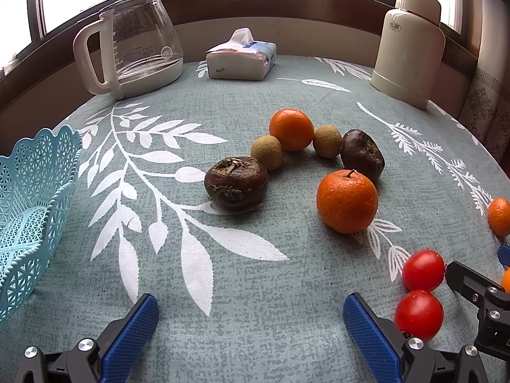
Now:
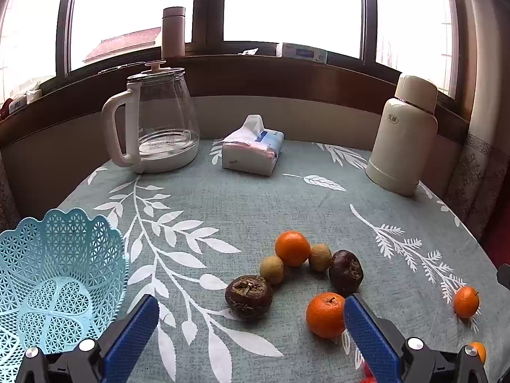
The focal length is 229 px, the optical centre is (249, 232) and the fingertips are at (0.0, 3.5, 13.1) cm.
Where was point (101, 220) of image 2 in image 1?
[64, 130]
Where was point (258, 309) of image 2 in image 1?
[248, 193]
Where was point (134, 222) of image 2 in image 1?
[108, 136]
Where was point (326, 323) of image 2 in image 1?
[346, 206]
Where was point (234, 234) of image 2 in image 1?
[220, 126]
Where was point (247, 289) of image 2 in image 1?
[231, 167]
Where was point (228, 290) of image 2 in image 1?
[208, 174]
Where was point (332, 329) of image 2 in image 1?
[355, 216]
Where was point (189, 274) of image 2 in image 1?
[163, 170]
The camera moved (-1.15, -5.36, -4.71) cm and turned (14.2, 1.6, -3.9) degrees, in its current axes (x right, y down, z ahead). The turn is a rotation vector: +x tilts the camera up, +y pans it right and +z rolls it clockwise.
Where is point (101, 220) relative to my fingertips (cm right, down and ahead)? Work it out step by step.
Same point in image 1: (64, 130)
Lens distortion: too large to triangulate
Depth by eye ~ 20.3 cm
Right of the camera ~ -15.5 cm
Down from the camera ~ -1.3 cm
Offset = (right, down, depth) - fingertips = (-15.5, -1.3, 20.3) - (0.0, 3.5, 13.1) = (-15.5, -4.8, 7.2) cm
Would closing now pinch that exact spot? no
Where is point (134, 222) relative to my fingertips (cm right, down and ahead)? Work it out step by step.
Same point in image 1: (108, 136)
Lens distortion: too large to triangulate
Depth by eye ~ 27.6 cm
Right of the camera ~ -15.3 cm
Down from the camera ~ -1.4 cm
Offset = (right, down, depth) - fingertips = (-15.3, -1.4, 27.6) - (0.0, 3.5, 13.1) = (-15.3, -4.9, 14.5) cm
Would closing now pinch that exact spot? no
